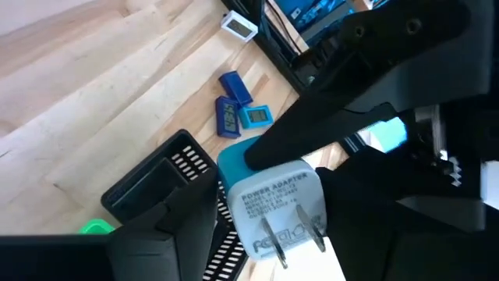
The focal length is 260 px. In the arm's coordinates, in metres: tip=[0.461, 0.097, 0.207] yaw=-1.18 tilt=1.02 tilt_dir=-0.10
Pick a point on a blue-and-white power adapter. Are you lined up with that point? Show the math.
Blue-and-white power adapter: at (272, 204)
Where the gripper would land, going straight down: (130, 234)
Offset right in the picture ≈ -0.014 m (as if seen from straight overhead; perspective puts the point's pixel right of the landing spot)
Offset up in the picture ≈ -0.015 m (as if seen from straight overhead; perspective puts the point's pixel above the landing spot)
Picture right, in the arm's axes = (cos(yaw), sin(yaw)) = (cos(-1.18), sin(-1.18)) = (0.381, -0.925)
Picture up, in the arm's axes = (-sin(yaw), cos(yaw)) = (0.925, 0.381)
Move = offset right × picture right + offset up × picture up = -0.014 × (0.381, -0.925) + (-0.015) × (0.925, 0.381) = (-0.019, 0.007) m
Goal = tip + move = (0.461, 0.097) + (-0.019, 0.007) = (0.442, 0.104) m
Length of the move = √((-0.019)² + 0.007²) = 0.02025 m
Lined up (within 0.02 m)? 0.02025 ≥ 0.02, so no
